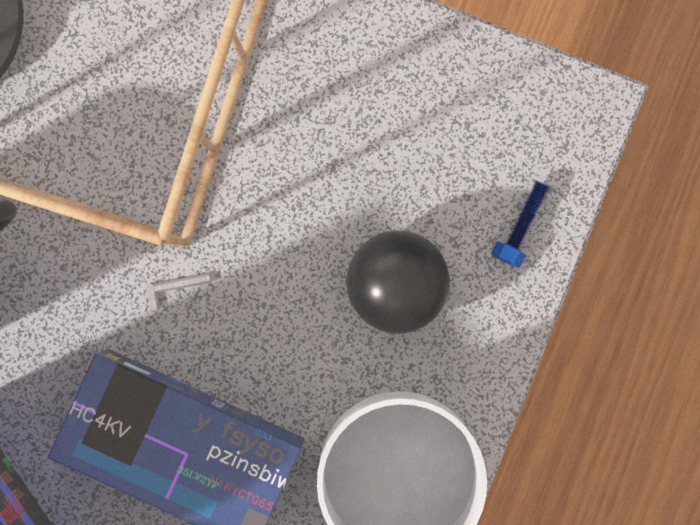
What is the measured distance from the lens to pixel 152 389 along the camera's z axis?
4.618ft

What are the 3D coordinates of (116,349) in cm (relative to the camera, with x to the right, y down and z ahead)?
(-13.0, 4.8, 148.7)

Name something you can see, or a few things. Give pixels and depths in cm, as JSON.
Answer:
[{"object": "ball", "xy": [398, 281], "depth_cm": 143.0}, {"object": "hex key", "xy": [173, 286], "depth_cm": 148.2}]

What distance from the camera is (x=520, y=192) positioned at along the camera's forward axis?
58.53 inches

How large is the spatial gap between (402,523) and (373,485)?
27 mm

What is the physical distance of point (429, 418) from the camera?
148.3 cm

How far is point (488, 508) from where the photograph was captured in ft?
7.69

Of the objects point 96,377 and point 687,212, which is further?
point 687,212

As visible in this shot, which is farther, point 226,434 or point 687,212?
point 687,212

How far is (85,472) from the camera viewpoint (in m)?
1.41

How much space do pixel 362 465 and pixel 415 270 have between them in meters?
0.12

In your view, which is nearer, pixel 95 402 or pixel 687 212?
pixel 95 402

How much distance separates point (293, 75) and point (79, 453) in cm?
24.6

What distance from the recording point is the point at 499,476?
7.689 ft

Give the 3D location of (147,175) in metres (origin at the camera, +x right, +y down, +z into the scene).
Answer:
(-0.113, -0.048, 1.487)

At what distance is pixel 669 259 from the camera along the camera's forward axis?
2.34 m

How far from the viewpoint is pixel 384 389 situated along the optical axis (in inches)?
58.53

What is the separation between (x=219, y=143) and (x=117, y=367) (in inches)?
5.90
